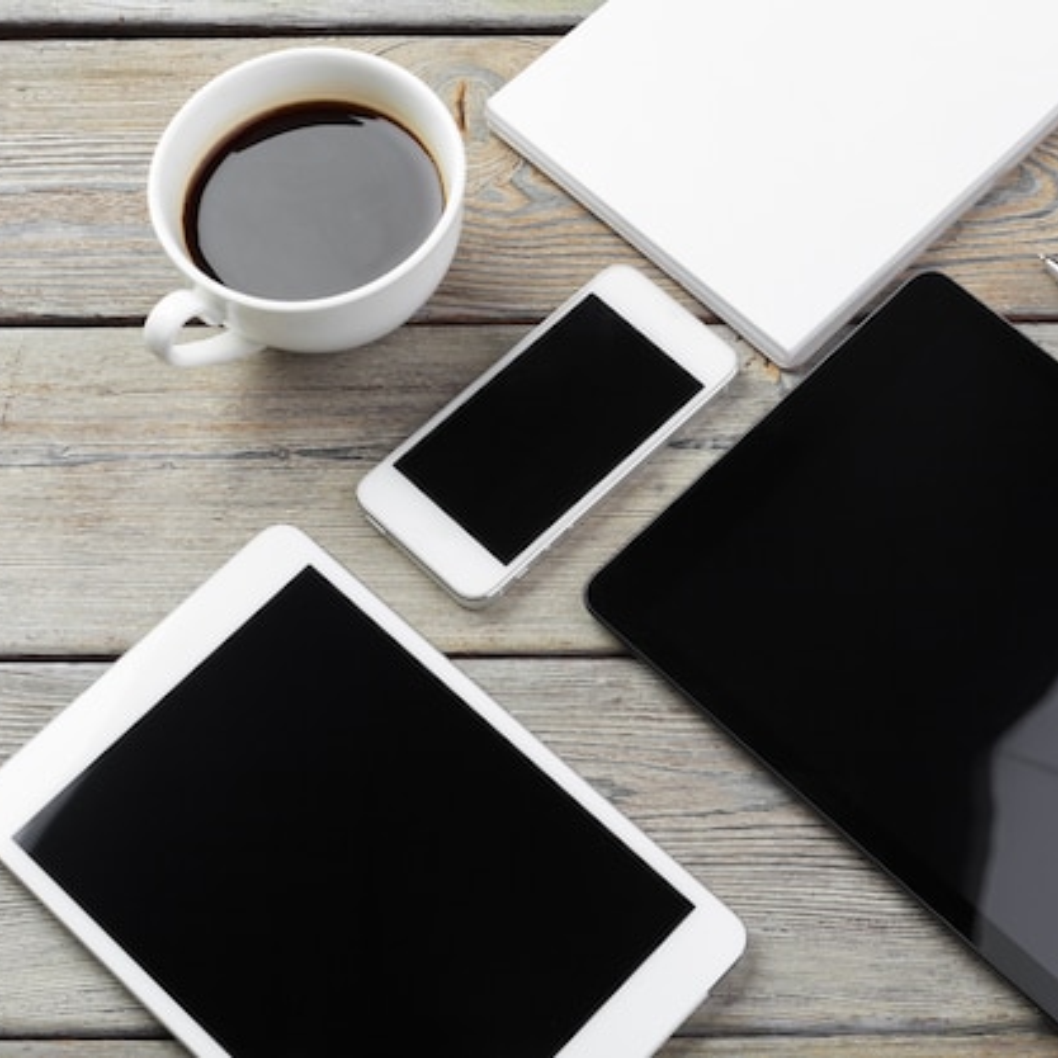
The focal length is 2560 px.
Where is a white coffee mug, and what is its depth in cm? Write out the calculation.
Position in the image: (313, 313)
Edge pixels: (196, 364), (389, 62)
Apparent size = √((389 - 196)² + (364 - 62)²) = 358 px
Physical size ≈ 10.6 cm
Depth = focal length · physical size / apparent size = 2560 · 10.6 / 358 = 75.8 cm
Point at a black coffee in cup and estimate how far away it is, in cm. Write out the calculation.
Position in the image: (310, 201)
Edge pixels: (183, 232), (440, 173)
Apparent size = √((440 - 183)² + (232 - 173)²) = 264 px
Physical size ≈ 7.9 cm
Depth = focal length · physical size / apparent size = 2560 · 7.9 / 264 = 76.6 cm
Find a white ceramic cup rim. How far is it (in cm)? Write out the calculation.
Position in the image: (214, 138)
Edge pixels: (150, 196), (460, 140)
Apparent size = √((460 - 150)² + (196 - 140)²) = 315 px
Physical size ≈ 9.3 cm
Depth = focal length · physical size / apparent size = 2560 · 9.3 / 315 = 75.6 cm
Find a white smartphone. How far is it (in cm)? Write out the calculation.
Position in the image: (546, 435)
Edge pixels: (409, 551), (688, 313)
Apparent size = √((688 - 409)² + (551 - 313)²) = 367 px
Physical size ≈ 11.3 cm
Depth = focal length · physical size / apparent size = 2560 · 11.3 / 367 = 78.8 cm
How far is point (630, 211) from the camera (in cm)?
80.9
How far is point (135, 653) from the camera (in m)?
0.77
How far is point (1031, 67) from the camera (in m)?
0.82
